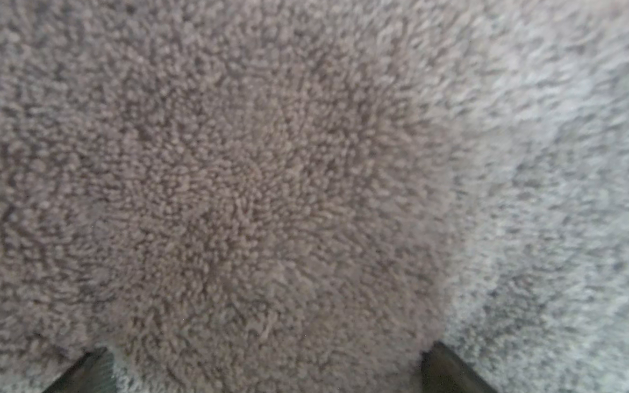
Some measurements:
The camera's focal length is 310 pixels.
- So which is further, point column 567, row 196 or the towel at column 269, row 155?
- point column 567, row 196
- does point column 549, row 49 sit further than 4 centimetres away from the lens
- yes
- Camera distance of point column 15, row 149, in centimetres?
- 7.5 centimetres
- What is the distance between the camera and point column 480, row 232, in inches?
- 4.3 inches
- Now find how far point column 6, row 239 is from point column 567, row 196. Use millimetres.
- 168 millimetres
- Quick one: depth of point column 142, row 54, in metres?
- 0.077 metres
